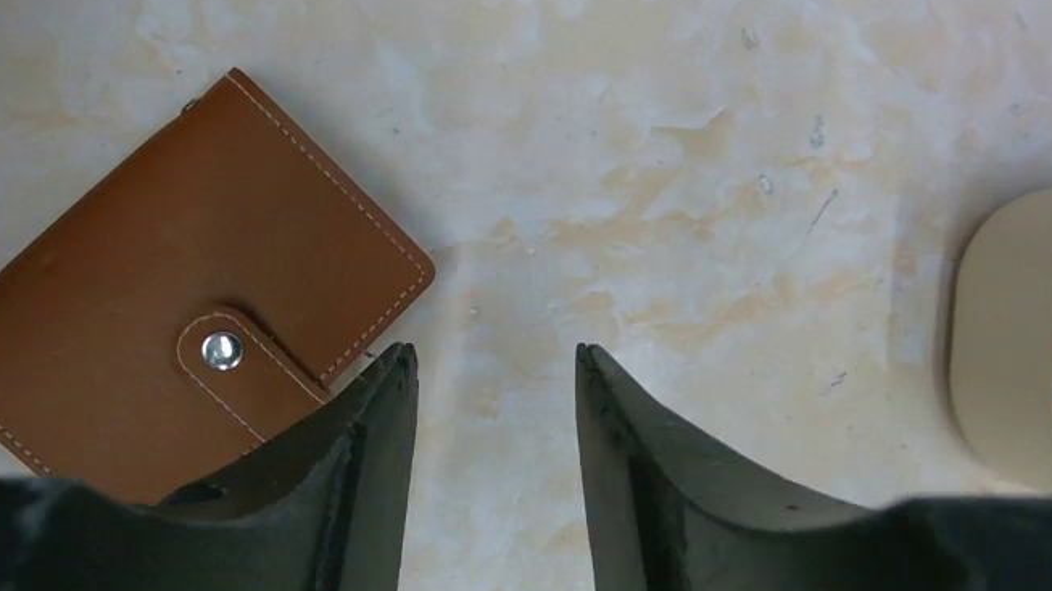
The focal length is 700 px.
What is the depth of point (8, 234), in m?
0.18
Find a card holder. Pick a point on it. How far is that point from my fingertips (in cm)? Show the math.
Where the fingertips would meet: pixel (494, 362), depth ≈ 14.9 cm
Card holder: pixel (224, 255), depth ≈ 17.3 cm
Forward = object depth - fingertip depth = 17.3 - 14.9 = 2.4 cm
Right of the fingertips ≈ -6.7 cm
Down from the fingertips ≈ -2.4 cm
Distance = √(forward² + right² + down²) = √(2.4² + (-6.7)² + (-2.4)²) = 7.5 cm
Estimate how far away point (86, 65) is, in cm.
18.7
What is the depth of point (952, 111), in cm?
23.7
